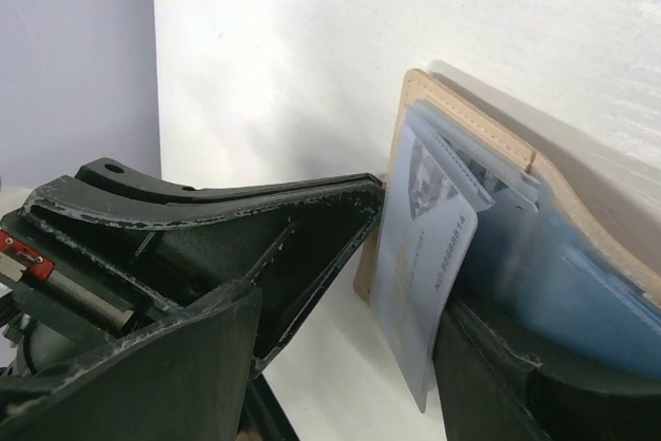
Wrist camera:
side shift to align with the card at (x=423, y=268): 25 millimeters to the right
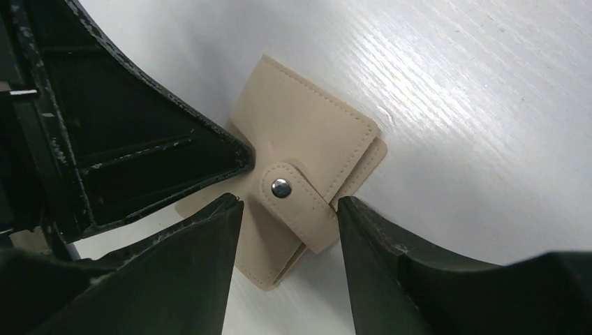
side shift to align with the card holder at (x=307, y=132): 10 millimeters to the right
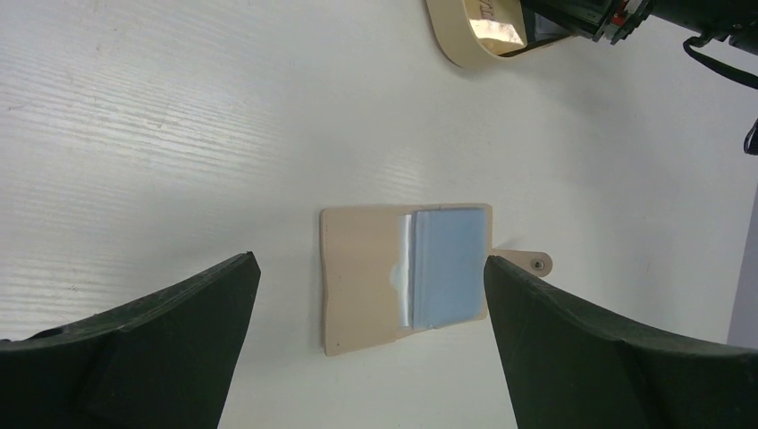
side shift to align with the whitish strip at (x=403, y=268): 19 millimeters to the right
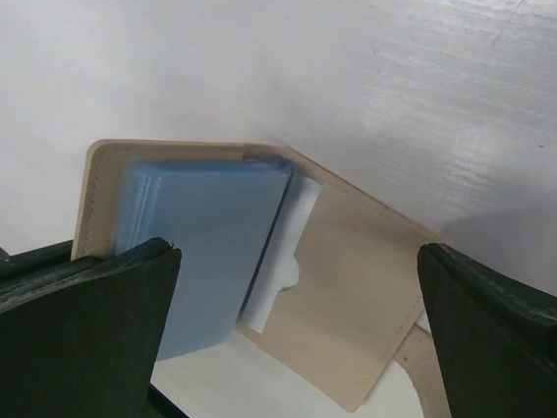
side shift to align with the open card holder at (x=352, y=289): 24 millimeters to the right
